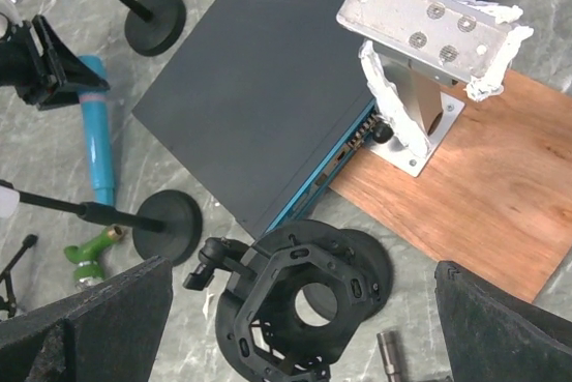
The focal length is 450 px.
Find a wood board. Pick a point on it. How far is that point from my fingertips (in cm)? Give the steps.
Where the fingertips would meet: at (301, 267), depth ≈ 14.9 cm
Wood board: at (501, 203), depth ≈ 47.2 cm
Forward = object depth − fingertip depth = 47.2 − 14.9 = 32.3 cm
Right of the fingertips ≈ 19.8 cm
Down from the fingertips ≈ -2.7 cm
Straight-line distance = √(forward² + right² + down²) = √(32.3² + 19.8² + (-2.7)²) = 38.0 cm
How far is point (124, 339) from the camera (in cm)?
11.4
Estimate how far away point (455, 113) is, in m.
0.503
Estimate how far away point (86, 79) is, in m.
0.631
